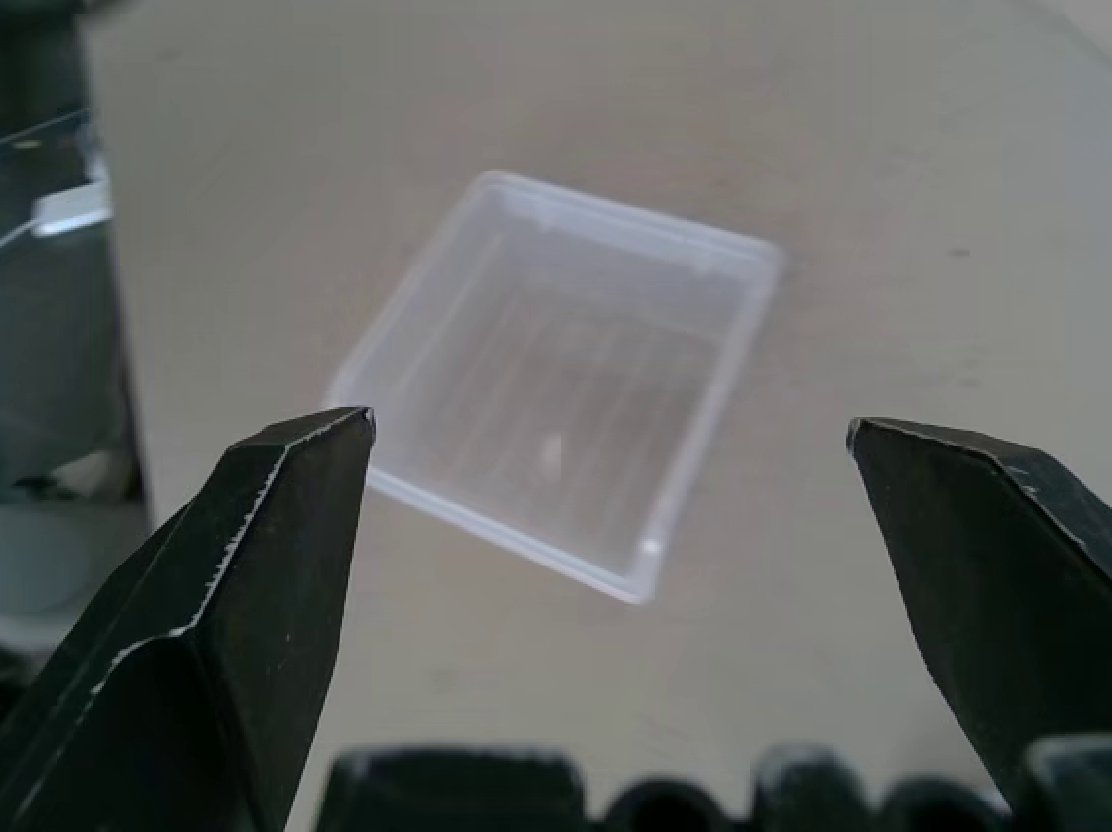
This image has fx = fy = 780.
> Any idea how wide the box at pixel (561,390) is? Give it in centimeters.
~12.6cm
